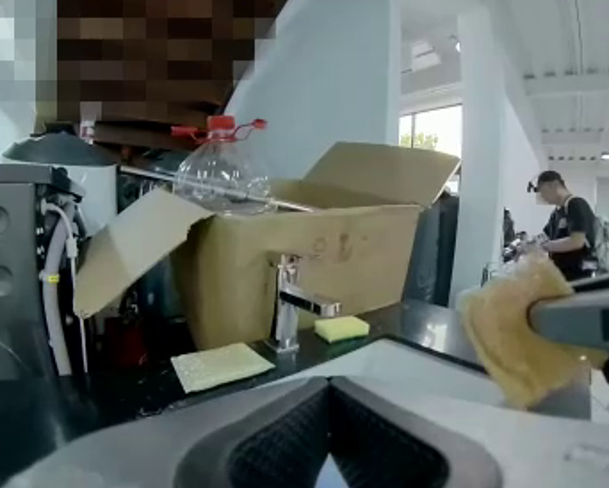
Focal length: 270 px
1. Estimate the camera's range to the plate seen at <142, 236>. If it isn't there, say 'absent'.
absent
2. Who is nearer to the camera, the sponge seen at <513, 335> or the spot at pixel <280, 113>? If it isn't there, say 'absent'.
the sponge seen at <513, 335>
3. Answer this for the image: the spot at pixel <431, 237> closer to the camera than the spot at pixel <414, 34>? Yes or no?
yes
